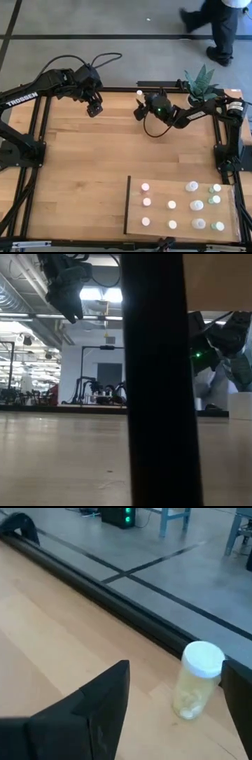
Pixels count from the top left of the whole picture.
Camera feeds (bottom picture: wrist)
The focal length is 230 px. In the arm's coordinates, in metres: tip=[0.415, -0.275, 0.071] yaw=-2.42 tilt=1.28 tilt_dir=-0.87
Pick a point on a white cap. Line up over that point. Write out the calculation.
White cap: pixel (204, 658)
Spot straight below the gripper: (164, 748)
Offset right in the picture ≈ 0.021 m
Offset up in the picture ≈ 0.030 m
Picture right, in the arm's axes = (cos(yaw), sin(yaw)) = (cos(-2.42), sin(-2.42)) = (-0.751, -0.661)
Picture up, in the arm's axes = (-sin(yaw), cos(yaw)) = (0.661, -0.751)
Move = offset right · picture right + offset up · picture up = 0.021 · (-0.751, -0.661) + 0.030 · (0.661, -0.751) = (0.004, -0.036) m
Target = tip + move = (0.415, -0.275) + (0.004, -0.036) = (0.419, -0.311) m
Distance to move = √(0.004² + (-0.036)²) = 0.036 m
Lined up before the move (within 0.02 m)? 0.036 ≥ 0.02, so no
